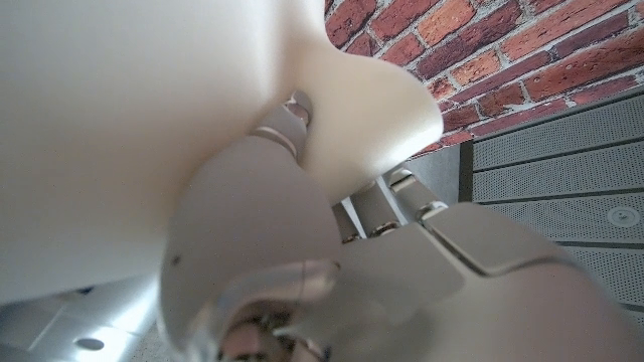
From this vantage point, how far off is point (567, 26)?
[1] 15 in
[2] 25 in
[1] 15 in
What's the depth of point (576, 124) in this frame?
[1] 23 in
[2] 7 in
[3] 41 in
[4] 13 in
[3] 41 in
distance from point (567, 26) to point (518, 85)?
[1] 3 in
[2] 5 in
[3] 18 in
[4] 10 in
[2] 5 in
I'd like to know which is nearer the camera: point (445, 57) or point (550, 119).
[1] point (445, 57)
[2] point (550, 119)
[1] point (445, 57)
